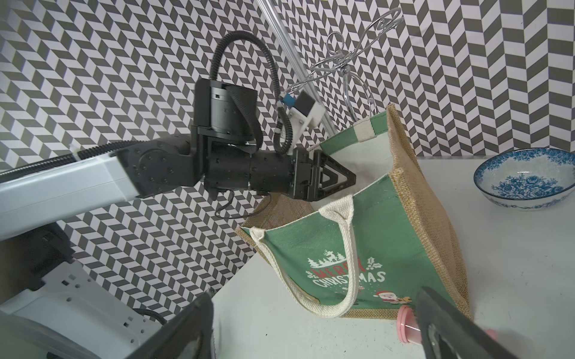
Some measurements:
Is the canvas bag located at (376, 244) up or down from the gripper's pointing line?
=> down
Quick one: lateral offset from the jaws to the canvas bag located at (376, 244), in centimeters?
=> right by 8.3
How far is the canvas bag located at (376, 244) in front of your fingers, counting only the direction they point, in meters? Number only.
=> 0.115
